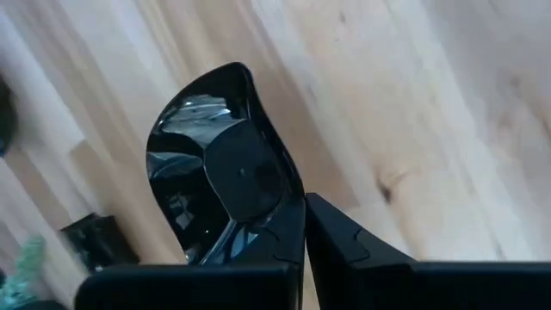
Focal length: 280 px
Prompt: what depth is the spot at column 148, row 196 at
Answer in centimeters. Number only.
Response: 20

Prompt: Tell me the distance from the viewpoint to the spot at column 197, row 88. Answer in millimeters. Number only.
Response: 111

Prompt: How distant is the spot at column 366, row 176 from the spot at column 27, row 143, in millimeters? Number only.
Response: 280

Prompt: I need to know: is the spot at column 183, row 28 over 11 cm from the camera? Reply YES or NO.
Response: YES.

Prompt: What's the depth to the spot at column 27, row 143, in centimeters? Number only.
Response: 24

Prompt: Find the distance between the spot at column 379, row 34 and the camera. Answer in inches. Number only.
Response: 4

